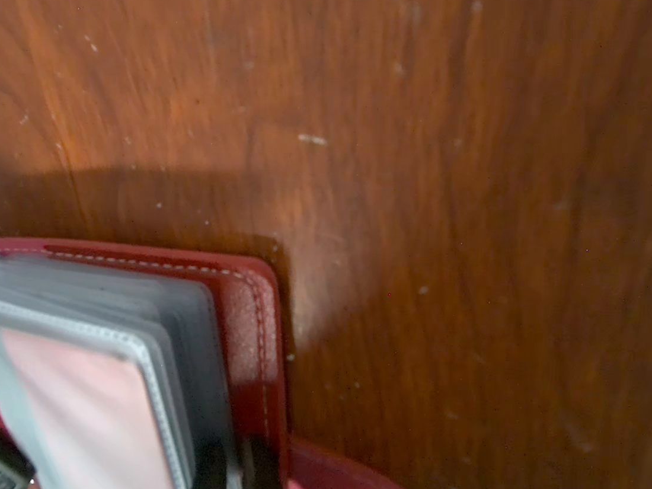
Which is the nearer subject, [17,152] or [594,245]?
[594,245]

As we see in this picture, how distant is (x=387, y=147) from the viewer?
0.214 feet

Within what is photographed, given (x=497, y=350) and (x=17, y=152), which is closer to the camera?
(x=497, y=350)

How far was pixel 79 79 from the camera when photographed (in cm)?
7.8

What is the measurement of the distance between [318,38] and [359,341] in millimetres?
50

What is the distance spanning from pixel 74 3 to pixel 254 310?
70 mm

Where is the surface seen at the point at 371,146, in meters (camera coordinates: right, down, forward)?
(0.006, -0.015, 0.066)

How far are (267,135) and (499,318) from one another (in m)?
0.05

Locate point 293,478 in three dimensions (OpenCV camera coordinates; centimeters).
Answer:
(-0.8, 4.9, 9.2)

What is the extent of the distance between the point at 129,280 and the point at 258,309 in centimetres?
2.8

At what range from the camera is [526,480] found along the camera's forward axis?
7.9cm

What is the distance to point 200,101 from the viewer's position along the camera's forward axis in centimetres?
7.1

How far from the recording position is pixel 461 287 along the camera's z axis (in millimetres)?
70

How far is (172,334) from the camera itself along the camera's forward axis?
72 mm

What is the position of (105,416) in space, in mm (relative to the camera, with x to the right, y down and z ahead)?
(-46, 34, 77)

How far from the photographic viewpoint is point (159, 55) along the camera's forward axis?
0.07m

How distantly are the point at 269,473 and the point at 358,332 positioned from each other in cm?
3.2

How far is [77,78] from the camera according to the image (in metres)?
0.08

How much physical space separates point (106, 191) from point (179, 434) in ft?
0.18

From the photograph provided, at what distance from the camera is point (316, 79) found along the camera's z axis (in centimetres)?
6.4
